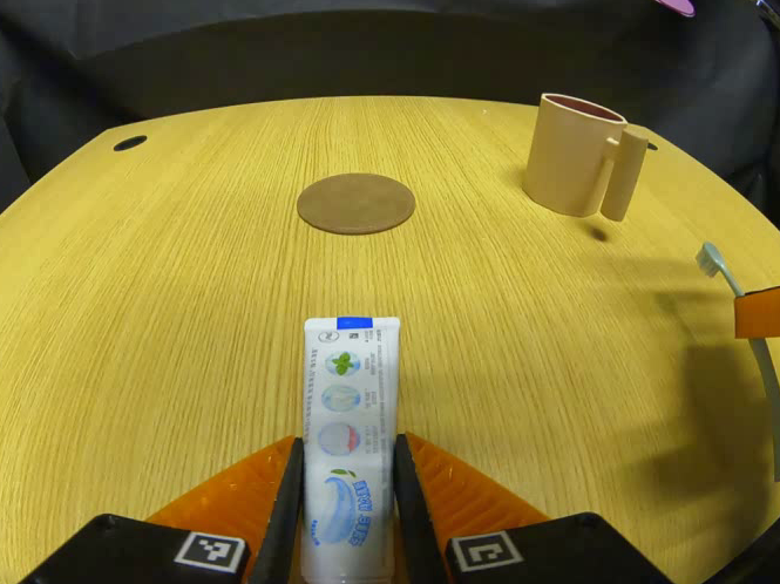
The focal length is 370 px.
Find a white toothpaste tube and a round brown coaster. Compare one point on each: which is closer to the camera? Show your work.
White toothpaste tube: pixel (350, 449), depth ≈ 12.1 cm
Round brown coaster: pixel (355, 203), depth ≈ 25.3 cm
Compare the depths: 12.1 < 25.3
Answer: white toothpaste tube
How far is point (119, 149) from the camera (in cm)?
37.7
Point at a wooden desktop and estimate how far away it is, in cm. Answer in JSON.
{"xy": [124, 332], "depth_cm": 17.4}
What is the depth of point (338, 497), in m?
0.11
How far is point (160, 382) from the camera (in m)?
0.15
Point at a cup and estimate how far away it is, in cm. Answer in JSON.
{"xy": [580, 169], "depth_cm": 21.8}
